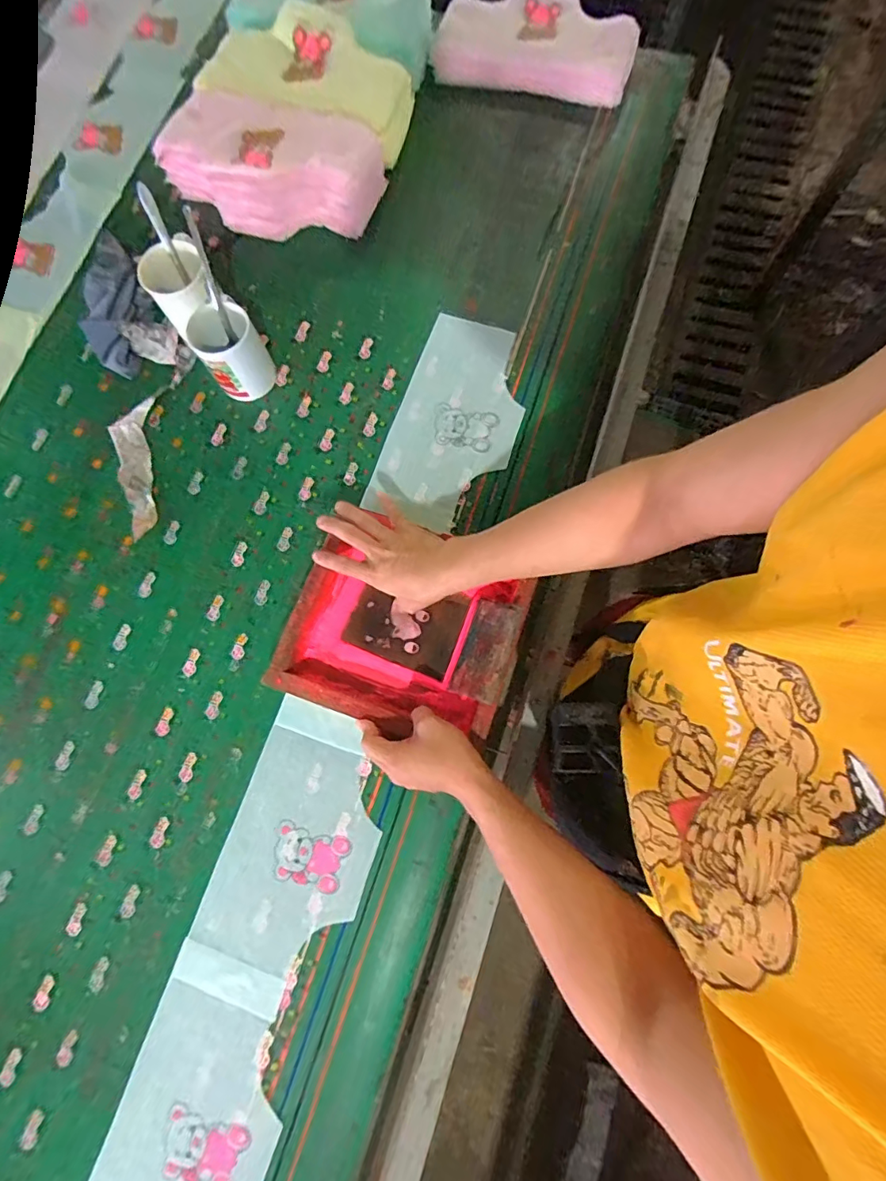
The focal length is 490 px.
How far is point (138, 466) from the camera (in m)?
0.675
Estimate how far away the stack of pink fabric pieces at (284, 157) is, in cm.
73.2
